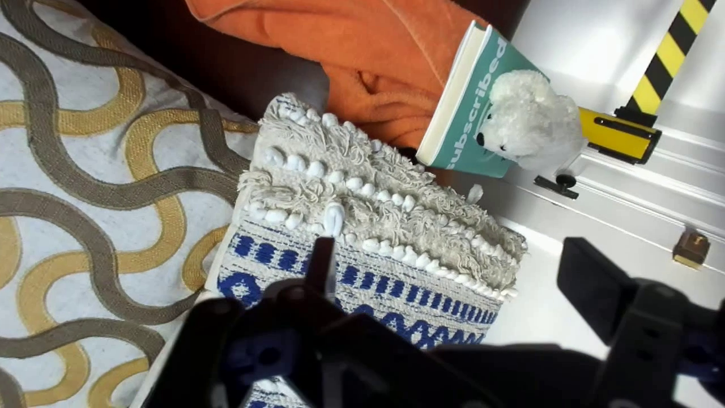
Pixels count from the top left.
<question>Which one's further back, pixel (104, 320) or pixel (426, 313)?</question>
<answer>pixel (426, 313)</answer>
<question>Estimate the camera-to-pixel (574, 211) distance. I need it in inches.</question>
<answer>48.7</answer>
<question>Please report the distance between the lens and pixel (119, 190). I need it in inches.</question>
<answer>13.5</answer>
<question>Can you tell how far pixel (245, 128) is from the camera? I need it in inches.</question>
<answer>16.0</answer>
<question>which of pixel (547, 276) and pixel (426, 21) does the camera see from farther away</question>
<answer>pixel (547, 276)</answer>
